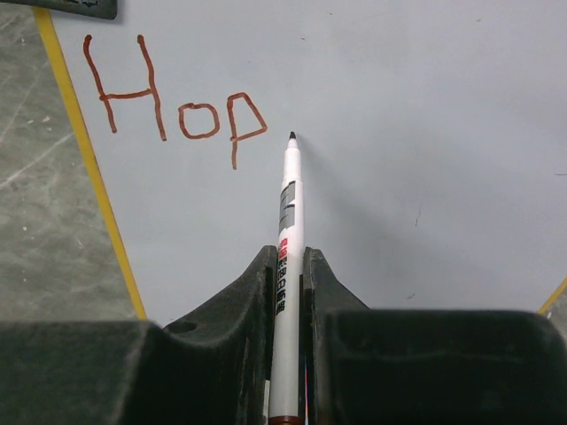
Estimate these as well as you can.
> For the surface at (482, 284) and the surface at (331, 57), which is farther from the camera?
The surface at (482, 284)
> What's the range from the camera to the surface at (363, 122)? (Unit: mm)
202 millimeters
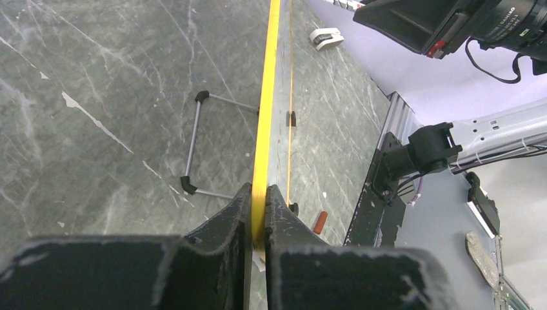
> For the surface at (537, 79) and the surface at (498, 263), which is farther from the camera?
The surface at (498, 263)
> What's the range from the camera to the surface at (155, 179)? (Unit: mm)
330 millimeters
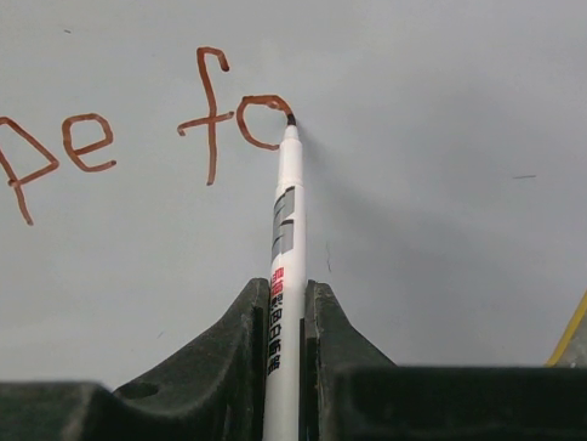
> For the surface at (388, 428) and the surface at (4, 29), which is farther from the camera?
The surface at (4, 29)
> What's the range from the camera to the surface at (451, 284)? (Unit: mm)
265 millimeters
